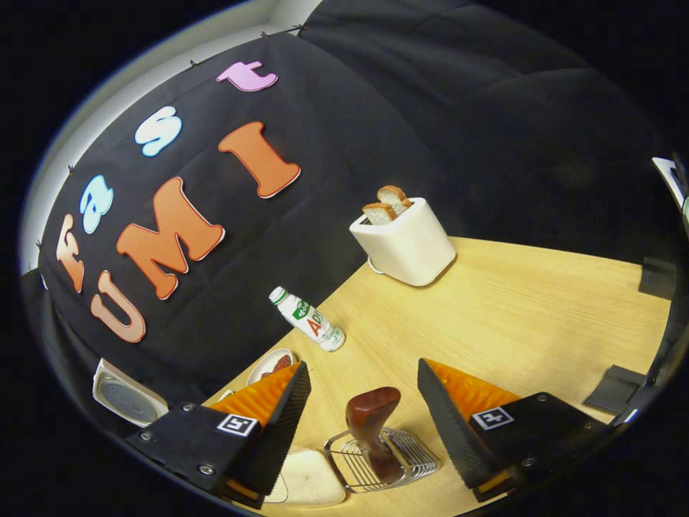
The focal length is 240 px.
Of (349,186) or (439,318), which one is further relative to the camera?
(349,186)

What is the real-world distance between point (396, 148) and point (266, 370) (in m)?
0.949

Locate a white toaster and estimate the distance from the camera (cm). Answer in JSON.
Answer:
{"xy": [407, 244], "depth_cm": 36.1}

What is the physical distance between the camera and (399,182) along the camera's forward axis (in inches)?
31.96

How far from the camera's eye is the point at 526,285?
25.0 centimetres

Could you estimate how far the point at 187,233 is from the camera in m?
0.597

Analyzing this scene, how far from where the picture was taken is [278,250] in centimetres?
71.2

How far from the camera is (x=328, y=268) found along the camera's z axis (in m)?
0.778

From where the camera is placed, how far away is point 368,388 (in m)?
0.303

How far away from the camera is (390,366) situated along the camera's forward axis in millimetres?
314

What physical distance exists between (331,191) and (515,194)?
2.049 feet

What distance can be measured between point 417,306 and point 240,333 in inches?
25.03

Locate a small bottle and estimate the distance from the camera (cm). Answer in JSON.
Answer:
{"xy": [308, 321], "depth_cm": 40.7}

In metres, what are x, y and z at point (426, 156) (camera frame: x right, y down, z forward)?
(0.332, -0.482, 0.827)

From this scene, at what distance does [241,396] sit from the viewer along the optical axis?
8.9 centimetres

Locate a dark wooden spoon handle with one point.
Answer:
(372, 420)

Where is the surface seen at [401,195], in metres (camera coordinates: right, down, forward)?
(0.097, -0.124, 0.379)

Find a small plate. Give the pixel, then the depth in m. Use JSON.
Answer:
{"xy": [270, 365], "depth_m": 0.534}

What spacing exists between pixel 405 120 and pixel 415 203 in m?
0.637

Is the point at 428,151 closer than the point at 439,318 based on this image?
No

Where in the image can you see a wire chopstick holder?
(398, 463)

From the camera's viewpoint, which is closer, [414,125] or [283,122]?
[283,122]
